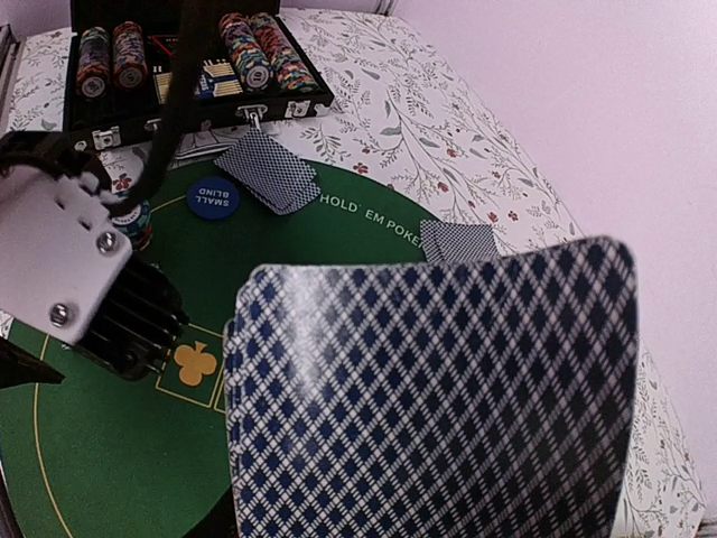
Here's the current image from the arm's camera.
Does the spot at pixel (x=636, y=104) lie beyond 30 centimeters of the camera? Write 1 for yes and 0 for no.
1
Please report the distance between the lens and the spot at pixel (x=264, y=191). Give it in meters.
0.341 meters
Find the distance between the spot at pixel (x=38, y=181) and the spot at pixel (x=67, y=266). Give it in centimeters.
3.7 centimeters
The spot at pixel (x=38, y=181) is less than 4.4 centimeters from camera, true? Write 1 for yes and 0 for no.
0
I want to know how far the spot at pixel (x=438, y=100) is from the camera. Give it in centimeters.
55.0 centimeters
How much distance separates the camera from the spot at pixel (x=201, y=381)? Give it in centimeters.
25.0 centimeters
